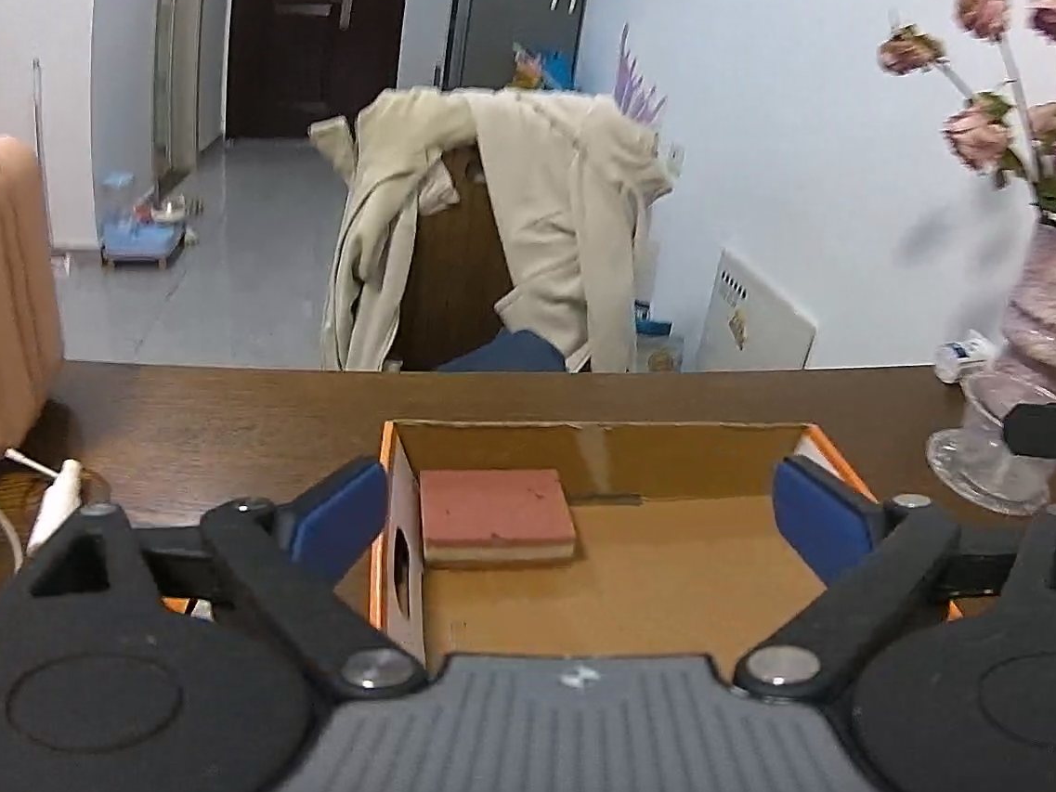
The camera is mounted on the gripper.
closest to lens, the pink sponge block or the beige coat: pink sponge block
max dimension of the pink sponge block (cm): 10.1
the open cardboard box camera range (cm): 44.6
